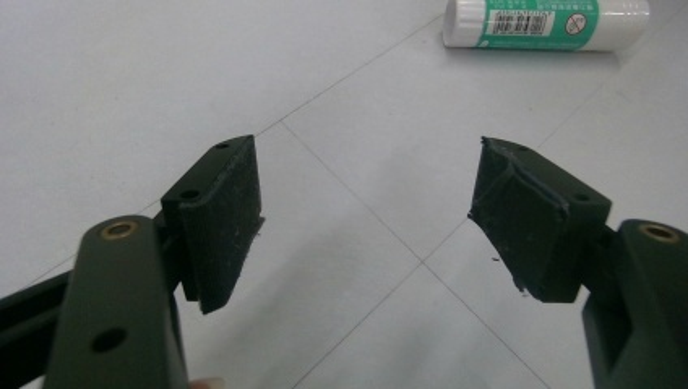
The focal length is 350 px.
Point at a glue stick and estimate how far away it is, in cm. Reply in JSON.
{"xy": [526, 25], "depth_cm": 17.4}
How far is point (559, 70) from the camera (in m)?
0.188
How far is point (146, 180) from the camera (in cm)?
15.2
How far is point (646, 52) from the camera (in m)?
0.196
